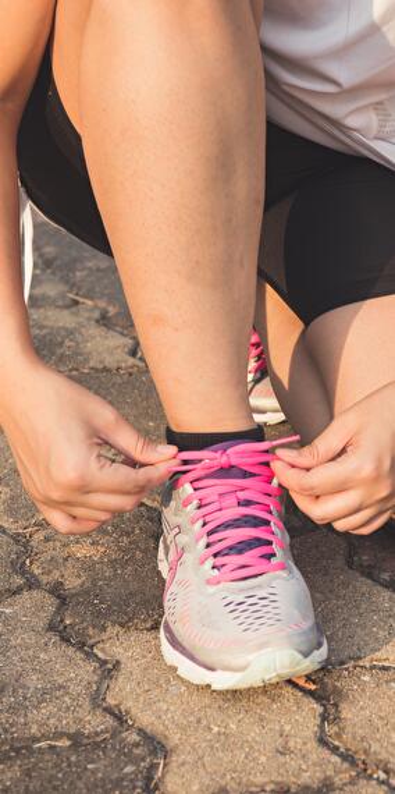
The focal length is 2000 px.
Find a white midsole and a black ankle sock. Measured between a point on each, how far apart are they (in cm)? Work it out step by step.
White midsole: pixel (256, 667), depth ≈ 128.3 cm
Black ankle sock: pixel (212, 438), depth ≈ 135.3 cm
Gap across the image ≈ 14.8 cm
Depth gap = 135.3 - 128.3 = 7.0 cm
Straight-line distance = √(gap across the image² + depth gap²) = √(14.8² + 7.0²) = 16.4 cm
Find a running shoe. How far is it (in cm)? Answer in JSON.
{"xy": [234, 573], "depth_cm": 132.8}
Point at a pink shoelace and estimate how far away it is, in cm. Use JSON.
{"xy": [235, 507], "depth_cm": 134.9}
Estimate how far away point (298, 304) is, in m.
1.540
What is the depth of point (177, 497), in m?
1.383
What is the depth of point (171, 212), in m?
1.315
